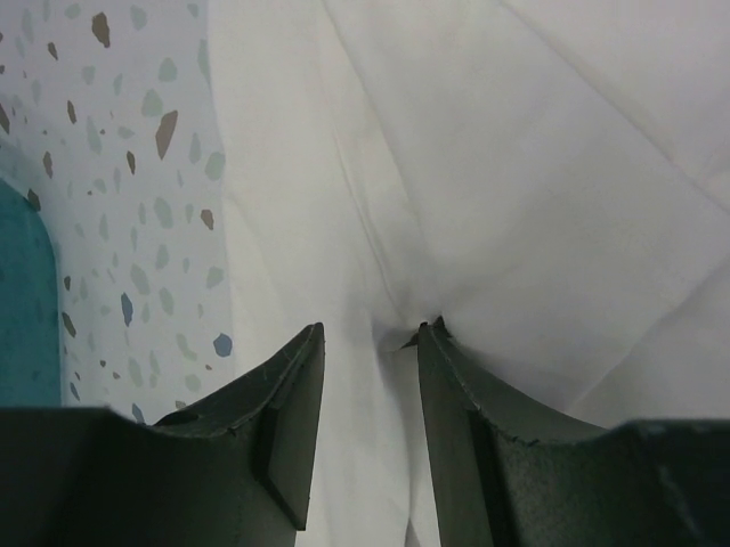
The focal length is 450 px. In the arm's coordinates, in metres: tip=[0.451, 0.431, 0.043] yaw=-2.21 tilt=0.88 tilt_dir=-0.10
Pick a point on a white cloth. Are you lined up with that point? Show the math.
White cloth: at (505, 168)
Spot straight below the gripper: (401, 321)
Offset right in the picture: about 0.039 m
Offset up in the picture: about 0.053 m
Picture right, in the arm's axes = (cos(yaw), sin(yaw)) = (cos(-2.21), sin(-2.21)) = (-0.597, -0.803)
Picture up, in the arm's axes = (-sin(yaw), cos(yaw)) = (0.803, -0.597)
Move = offset right * picture right + offset up * picture up = 0.039 * (-0.597, -0.803) + 0.053 * (0.803, -0.597) = (0.019, -0.063) m
New position = tip + move = (0.451, 0.431) + (0.019, -0.063) = (0.470, 0.368) m
Length of the move = sqrt(0.019^2 + (-0.063)^2) = 0.066 m
Lined up (within 0.02 m)? 0.066 >= 0.02, so no
